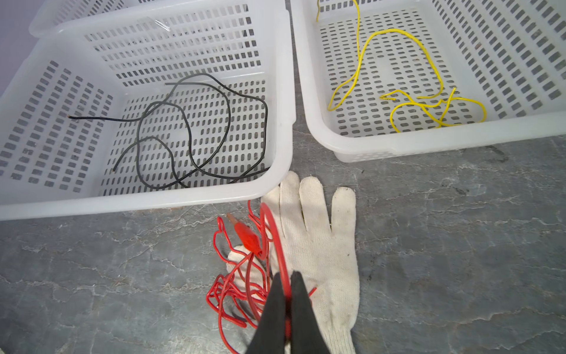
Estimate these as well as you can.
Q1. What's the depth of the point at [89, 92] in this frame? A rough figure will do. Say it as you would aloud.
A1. Three hundred thirteen millimetres.

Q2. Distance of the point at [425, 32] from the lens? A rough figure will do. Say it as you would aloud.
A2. Three hundred twenty-one millimetres.

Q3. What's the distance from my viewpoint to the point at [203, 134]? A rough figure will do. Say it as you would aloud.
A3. Three hundred three millimetres.

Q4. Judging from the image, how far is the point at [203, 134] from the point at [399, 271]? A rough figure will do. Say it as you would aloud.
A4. Three hundred two millimetres.

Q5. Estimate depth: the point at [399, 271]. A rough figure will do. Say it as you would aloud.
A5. Two hundred nine millimetres.

